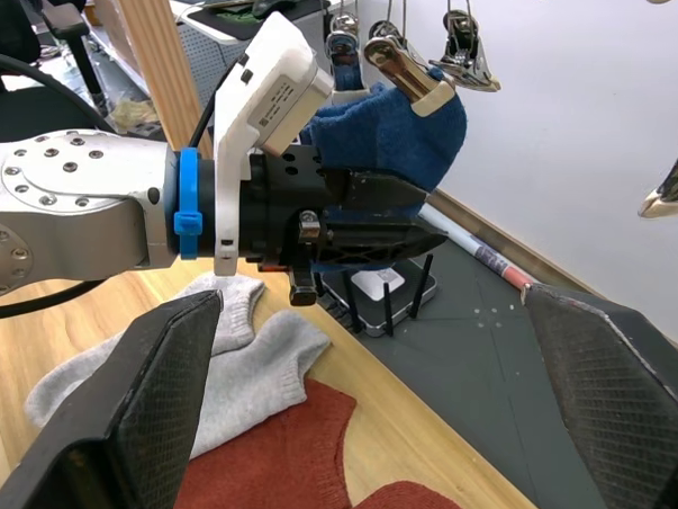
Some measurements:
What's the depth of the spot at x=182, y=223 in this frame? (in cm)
Somewhere near 19.4cm.
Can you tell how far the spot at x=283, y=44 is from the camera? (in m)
I'd estimate 0.162m.
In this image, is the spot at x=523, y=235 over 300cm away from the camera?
No
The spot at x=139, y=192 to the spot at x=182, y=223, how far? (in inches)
Estimated: 0.9in.
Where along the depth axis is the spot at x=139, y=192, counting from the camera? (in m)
Close to 0.185m.
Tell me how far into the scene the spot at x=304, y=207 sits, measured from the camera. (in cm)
The spot at x=304, y=207 sits about 21.5cm away.
